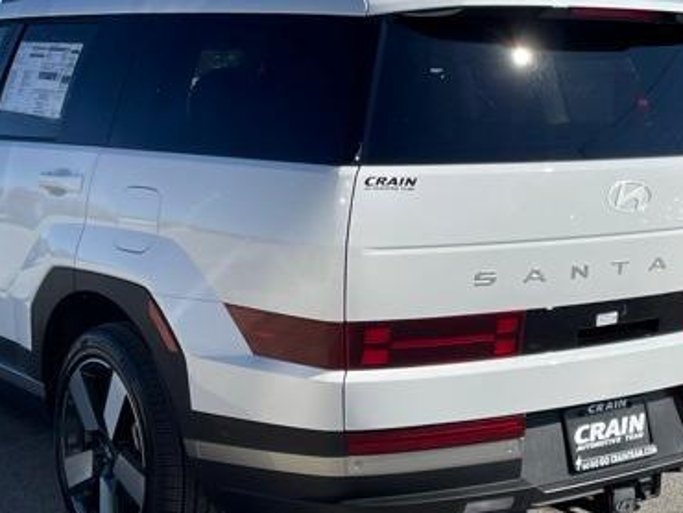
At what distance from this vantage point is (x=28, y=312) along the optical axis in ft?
13.7

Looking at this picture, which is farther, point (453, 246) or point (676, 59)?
point (676, 59)

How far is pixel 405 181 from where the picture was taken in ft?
9.80

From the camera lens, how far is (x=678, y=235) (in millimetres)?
3500

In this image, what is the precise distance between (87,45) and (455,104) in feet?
5.47

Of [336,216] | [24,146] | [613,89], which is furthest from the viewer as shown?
[24,146]

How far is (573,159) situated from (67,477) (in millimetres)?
2095

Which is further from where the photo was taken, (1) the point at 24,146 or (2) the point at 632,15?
(1) the point at 24,146

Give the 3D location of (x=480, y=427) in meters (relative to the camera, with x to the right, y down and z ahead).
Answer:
(0.38, 0.47, 3.11)

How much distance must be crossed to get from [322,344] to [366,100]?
2.19 feet

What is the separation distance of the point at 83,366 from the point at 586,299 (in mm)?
1687

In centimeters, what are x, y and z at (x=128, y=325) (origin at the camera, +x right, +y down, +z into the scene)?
(-70, 23, 366)

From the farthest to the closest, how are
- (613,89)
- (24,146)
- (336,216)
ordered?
(24,146) → (613,89) → (336,216)

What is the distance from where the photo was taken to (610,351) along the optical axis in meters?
3.35

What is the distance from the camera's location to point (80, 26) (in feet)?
14.1

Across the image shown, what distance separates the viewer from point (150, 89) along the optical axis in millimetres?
3802

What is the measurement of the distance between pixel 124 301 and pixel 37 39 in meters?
1.54

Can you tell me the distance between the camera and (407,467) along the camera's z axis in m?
3.06

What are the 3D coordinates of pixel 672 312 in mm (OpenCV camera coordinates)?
(1021, 174, 3534)

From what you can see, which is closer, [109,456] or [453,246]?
[453,246]

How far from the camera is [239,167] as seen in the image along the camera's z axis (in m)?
3.26

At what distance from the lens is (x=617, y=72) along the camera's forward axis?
355 cm

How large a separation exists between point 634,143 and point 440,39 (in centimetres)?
73
